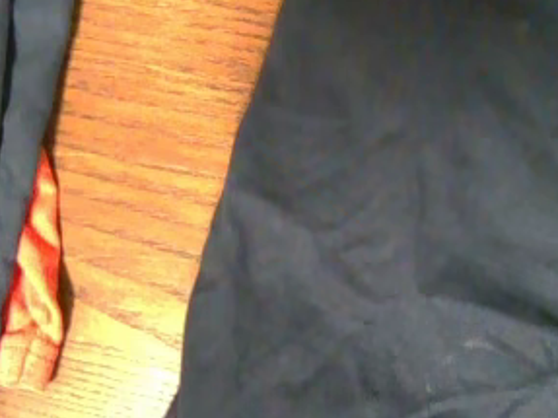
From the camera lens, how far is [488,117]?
233mm

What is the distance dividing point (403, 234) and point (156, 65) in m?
0.113

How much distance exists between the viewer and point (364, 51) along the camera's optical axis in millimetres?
236

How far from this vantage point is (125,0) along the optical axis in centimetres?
24.3

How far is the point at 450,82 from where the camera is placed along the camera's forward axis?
23.4 centimetres

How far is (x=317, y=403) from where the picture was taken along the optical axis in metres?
0.236

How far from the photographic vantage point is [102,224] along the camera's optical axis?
0.242 meters

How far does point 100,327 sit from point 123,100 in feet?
0.291

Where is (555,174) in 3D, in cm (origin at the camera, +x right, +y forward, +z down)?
(9.8, 23.1, -1.2)

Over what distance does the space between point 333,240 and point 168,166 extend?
0.069 m

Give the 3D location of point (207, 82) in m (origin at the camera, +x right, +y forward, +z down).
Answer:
(-0.028, 0.240, -0.047)

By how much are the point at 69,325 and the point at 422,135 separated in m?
0.153

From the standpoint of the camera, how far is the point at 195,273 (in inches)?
9.44

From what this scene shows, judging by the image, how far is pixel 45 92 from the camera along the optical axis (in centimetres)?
23.4

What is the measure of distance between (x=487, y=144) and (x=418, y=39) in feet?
0.148

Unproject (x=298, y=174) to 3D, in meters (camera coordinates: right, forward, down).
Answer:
(0.007, 0.237, -0.013)

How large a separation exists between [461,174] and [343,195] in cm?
4.3

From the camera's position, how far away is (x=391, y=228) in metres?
0.235
